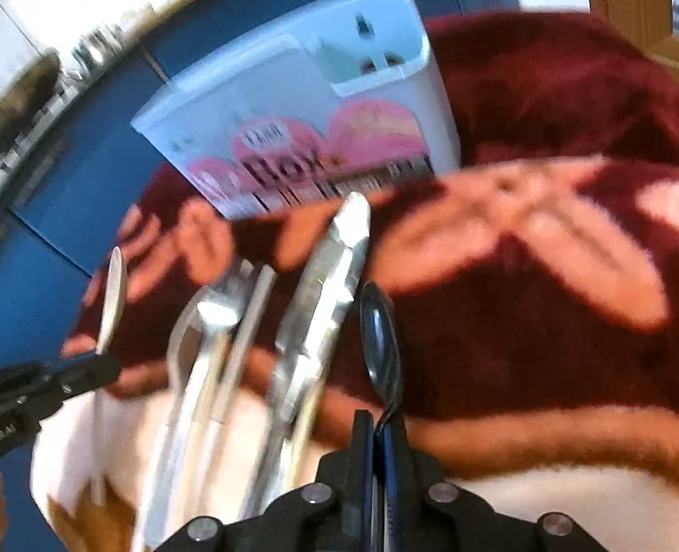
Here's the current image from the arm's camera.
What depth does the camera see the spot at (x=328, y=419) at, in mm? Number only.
144
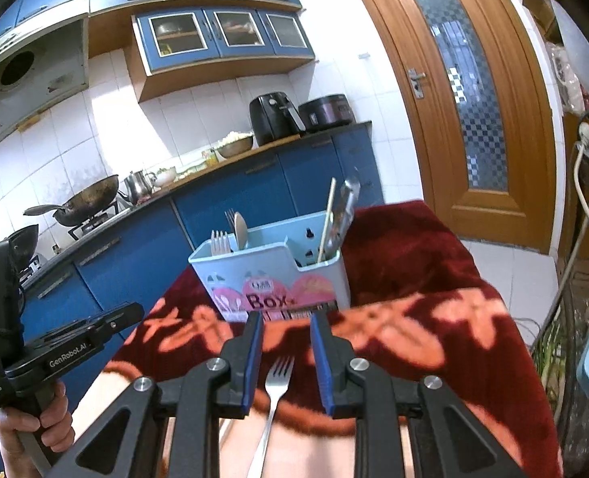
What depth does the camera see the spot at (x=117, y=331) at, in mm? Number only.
159
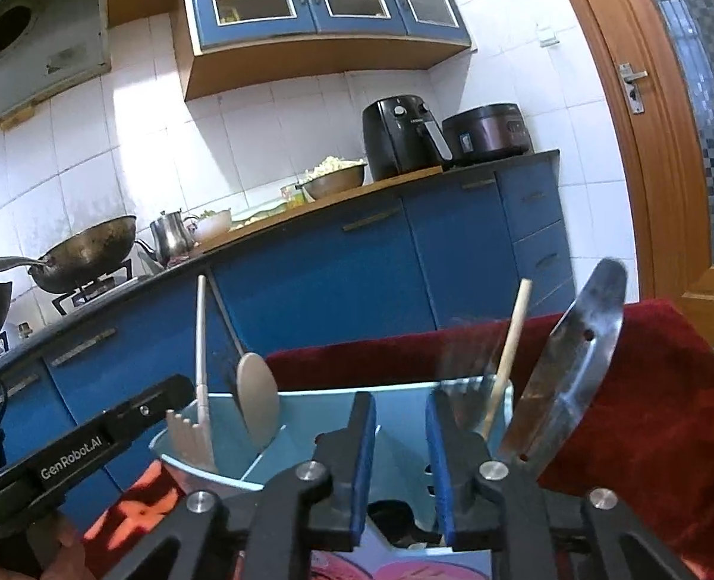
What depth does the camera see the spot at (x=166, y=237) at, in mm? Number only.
942
